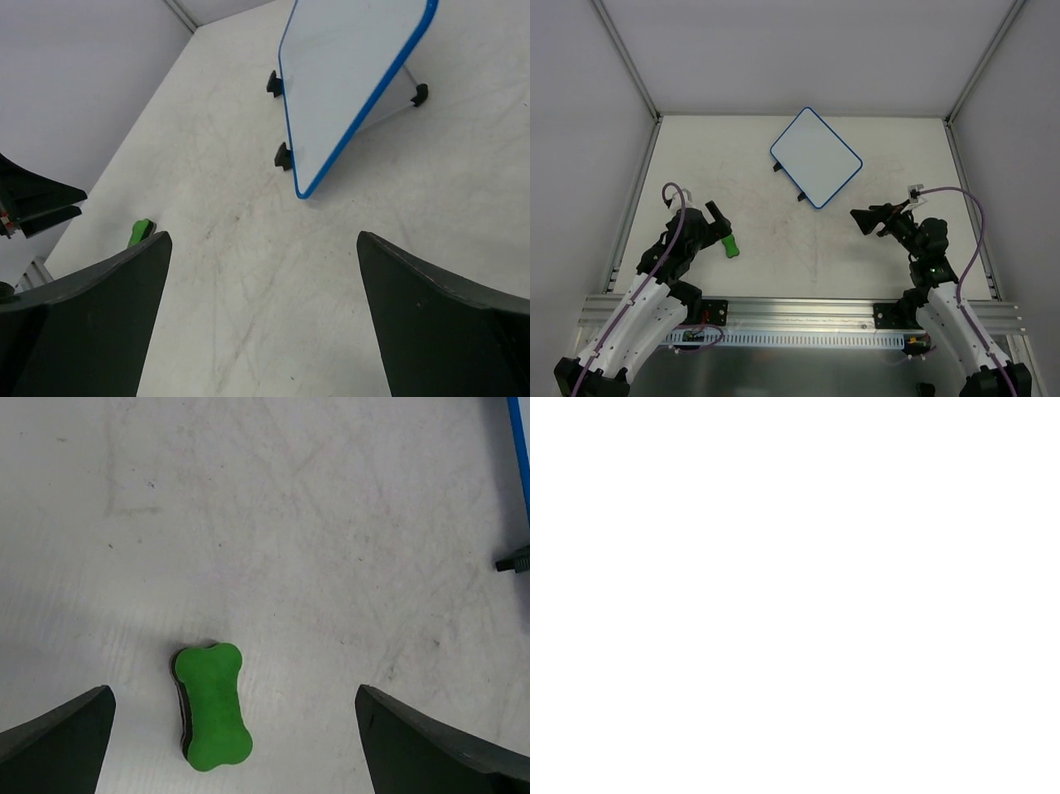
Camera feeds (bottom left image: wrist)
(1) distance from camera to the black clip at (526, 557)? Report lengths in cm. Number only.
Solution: 32.2
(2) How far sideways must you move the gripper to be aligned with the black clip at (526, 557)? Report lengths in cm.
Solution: right 22.8
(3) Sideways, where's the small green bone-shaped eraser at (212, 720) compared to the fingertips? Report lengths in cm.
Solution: left 1.3
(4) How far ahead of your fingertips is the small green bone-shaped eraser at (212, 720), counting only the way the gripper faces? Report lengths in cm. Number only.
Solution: 3.5
